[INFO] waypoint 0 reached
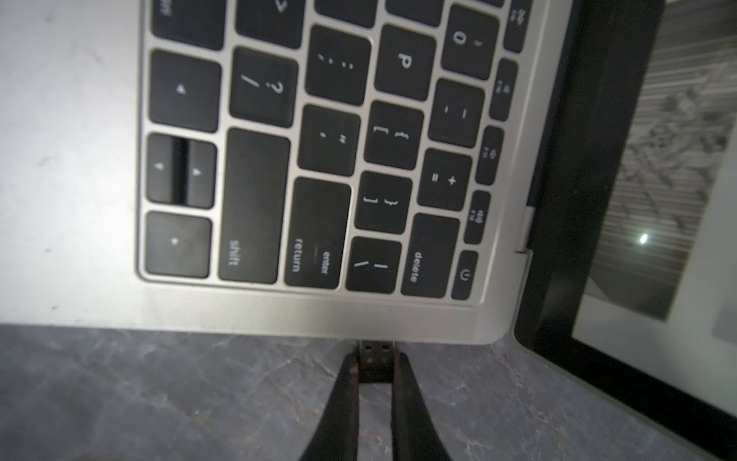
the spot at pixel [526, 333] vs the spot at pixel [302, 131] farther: the spot at pixel [526, 333]
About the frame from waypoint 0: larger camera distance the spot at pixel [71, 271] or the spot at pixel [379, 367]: the spot at pixel [379, 367]
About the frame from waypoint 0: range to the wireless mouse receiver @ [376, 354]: 0.092 meters
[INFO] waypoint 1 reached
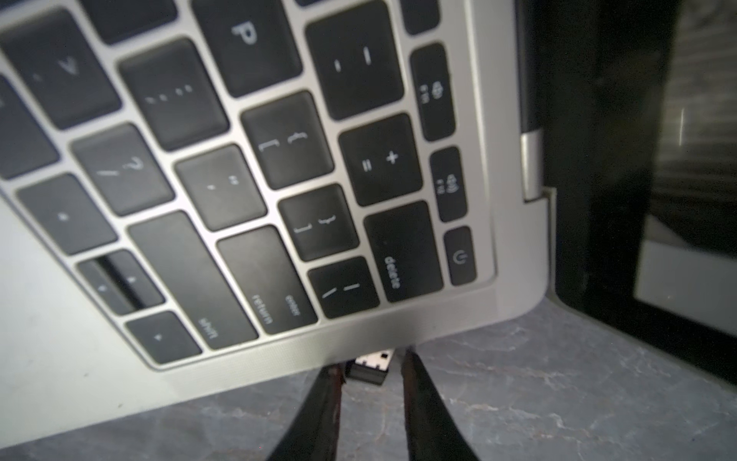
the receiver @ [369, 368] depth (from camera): 0.092 meters
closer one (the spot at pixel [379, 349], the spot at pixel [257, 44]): the spot at pixel [257, 44]
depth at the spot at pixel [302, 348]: 0.079 meters
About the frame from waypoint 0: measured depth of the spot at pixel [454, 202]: 0.080 meters
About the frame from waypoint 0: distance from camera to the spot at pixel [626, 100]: 0.074 meters
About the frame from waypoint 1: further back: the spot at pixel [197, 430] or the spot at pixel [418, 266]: the spot at pixel [197, 430]
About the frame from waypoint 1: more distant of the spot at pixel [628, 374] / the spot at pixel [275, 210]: the spot at pixel [628, 374]
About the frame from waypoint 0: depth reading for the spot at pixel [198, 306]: 0.074 meters
